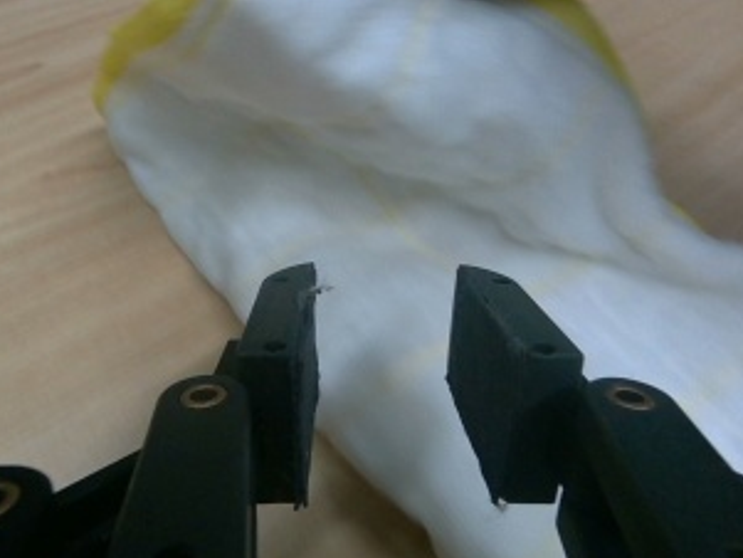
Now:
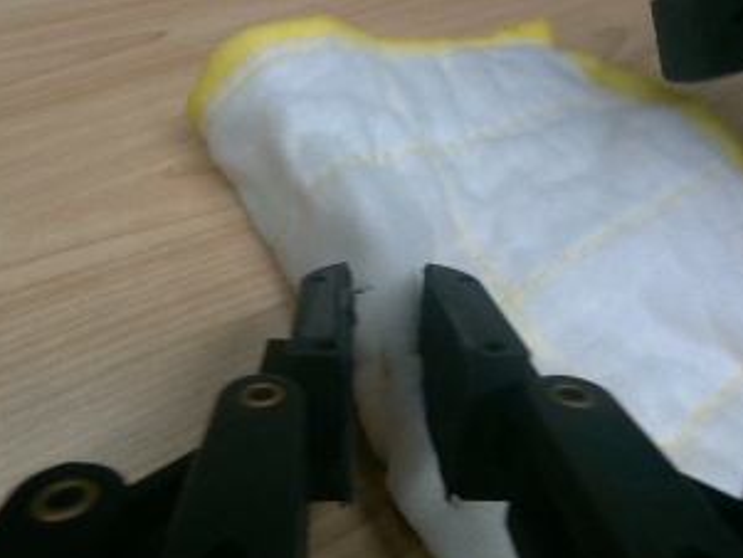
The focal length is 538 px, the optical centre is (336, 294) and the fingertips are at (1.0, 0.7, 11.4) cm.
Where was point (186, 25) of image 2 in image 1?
[61, 55]
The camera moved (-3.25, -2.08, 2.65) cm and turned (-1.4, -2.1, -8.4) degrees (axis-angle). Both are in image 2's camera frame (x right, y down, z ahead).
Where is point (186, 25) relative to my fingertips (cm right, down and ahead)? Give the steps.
Same point in image 1: (61, 55)
Lens distortion: small
Corrected for the turn = (61, 55) rotated by (1.4, 2.1, 8.4) degrees = (121, 7)
Shift in x = 121 - 186 = -65 px
Pixels from centre = 121 - 336 = -215 px
Depth = (focal length * move right - pixels from centre * move ahead) / shift = (538 * (-3.25) - (-215) * 2.65) / (-65) = (-1748.5 - (-569.75)) / (-65) = -1178.75 / (-65) = 18.1 cm
Right of the camera = (x - centre x) * depth / focal length = (186 - 336) * 18.1 / 538 = -5.0 cm
Down from the camera = (y - centre y) * depth / focal length = (25 - 294) * 18.1 / 538 = -9.1 cm
Offset = (right, down, depth) - fingertips = (-5.0, -9.1, 18.1) - (1.0, 0.7, 11.4) = (-6.0, -9.8, 6.7) cm
Would closing now pinch that exact spot? no
